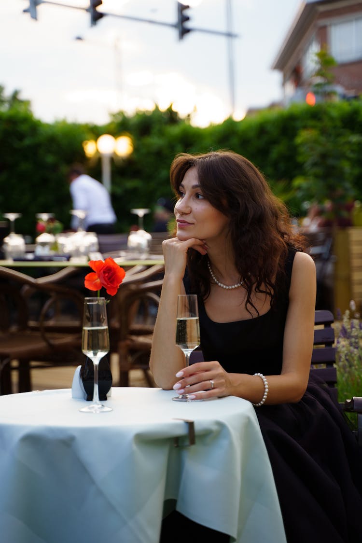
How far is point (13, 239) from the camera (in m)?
5.180
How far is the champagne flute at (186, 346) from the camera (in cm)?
170.2
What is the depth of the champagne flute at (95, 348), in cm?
157.5
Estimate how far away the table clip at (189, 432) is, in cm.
142.5
